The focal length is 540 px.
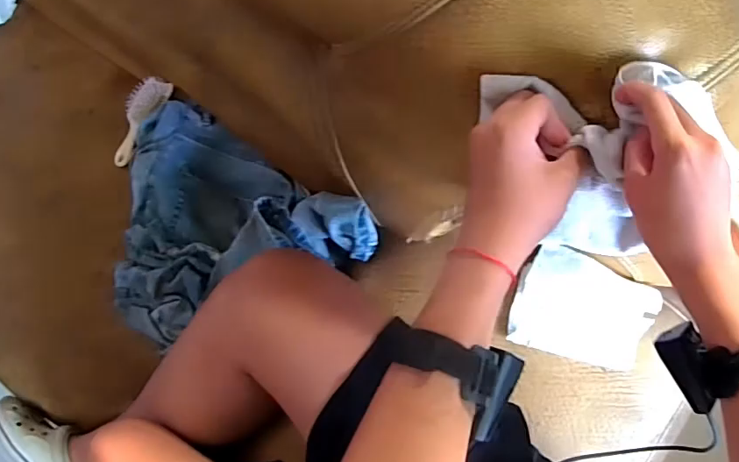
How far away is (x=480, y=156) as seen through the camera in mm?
365

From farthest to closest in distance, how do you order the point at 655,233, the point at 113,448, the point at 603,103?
the point at 113,448 → the point at 603,103 → the point at 655,233

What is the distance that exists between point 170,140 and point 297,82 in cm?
24.3

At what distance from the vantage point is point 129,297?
2.284 feet

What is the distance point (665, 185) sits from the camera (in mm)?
306

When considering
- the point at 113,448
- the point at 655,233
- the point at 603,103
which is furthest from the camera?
the point at 113,448

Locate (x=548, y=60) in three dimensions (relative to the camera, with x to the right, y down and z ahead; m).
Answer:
(0.130, -0.131, 0.375)

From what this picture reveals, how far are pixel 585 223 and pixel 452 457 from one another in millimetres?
231

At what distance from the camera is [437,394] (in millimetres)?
312

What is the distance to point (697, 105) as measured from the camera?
352 mm

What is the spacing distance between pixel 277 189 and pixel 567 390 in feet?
1.49

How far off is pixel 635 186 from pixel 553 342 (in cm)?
28.6

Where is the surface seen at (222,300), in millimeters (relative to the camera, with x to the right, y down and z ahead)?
(-139, 62, 490)

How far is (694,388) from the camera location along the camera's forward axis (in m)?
0.33

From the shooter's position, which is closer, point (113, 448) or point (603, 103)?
point (603, 103)

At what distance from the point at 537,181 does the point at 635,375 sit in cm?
37.4

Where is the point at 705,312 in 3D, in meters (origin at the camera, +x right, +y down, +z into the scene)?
(0.218, 0.050, 0.298)

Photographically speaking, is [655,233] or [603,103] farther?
[603,103]

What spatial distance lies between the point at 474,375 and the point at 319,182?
1.264ft

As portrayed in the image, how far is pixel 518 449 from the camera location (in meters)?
0.46

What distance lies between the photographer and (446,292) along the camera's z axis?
34.2 centimetres

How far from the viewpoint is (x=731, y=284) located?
0.29m
